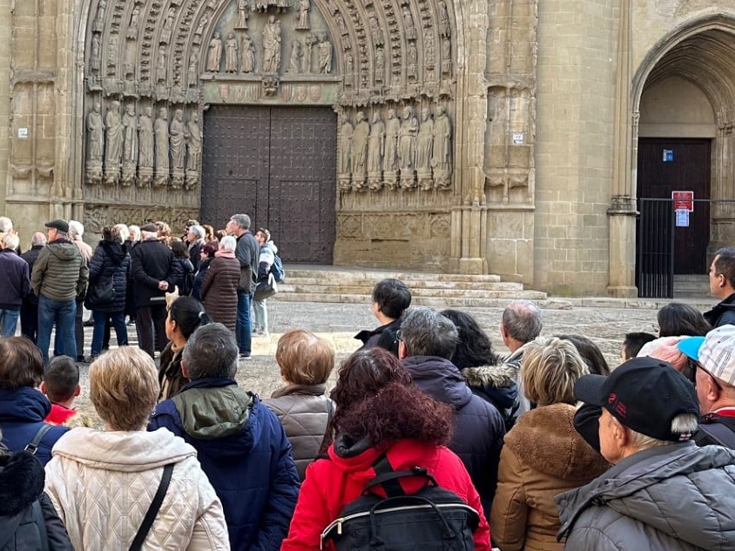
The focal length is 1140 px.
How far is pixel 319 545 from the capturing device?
304cm

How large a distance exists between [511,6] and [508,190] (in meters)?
3.21

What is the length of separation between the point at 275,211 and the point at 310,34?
3574 millimetres

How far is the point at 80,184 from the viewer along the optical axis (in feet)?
66.0

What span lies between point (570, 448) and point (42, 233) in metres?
8.63

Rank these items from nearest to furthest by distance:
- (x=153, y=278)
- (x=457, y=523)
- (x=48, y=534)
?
(x=48, y=534)
(x=457, y=523)
(x=153, y=278)

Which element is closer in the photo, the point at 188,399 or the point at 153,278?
the point at 188,399

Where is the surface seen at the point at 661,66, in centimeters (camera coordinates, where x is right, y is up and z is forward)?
(560, 406, 2289)

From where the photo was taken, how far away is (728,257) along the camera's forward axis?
5984 mm

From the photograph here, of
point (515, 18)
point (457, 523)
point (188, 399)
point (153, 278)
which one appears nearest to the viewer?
point (457, 523)

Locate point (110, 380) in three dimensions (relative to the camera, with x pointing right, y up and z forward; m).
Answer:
(-0.69, -0.29, 3.03)

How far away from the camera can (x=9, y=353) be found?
3.72m

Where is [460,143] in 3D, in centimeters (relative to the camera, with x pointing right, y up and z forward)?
(161, 237, 2063)

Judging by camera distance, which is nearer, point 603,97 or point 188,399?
point 188,399

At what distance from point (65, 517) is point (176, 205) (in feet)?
62.9

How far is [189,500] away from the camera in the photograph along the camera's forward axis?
3.05 m

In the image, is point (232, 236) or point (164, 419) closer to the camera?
point (164, 419)

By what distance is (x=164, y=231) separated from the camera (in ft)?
41.6

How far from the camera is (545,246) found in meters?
20.6

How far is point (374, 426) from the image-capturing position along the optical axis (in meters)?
2.99

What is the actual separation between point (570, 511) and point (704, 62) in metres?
21.1

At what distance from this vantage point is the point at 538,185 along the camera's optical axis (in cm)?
2051

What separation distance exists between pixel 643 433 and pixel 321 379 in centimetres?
154
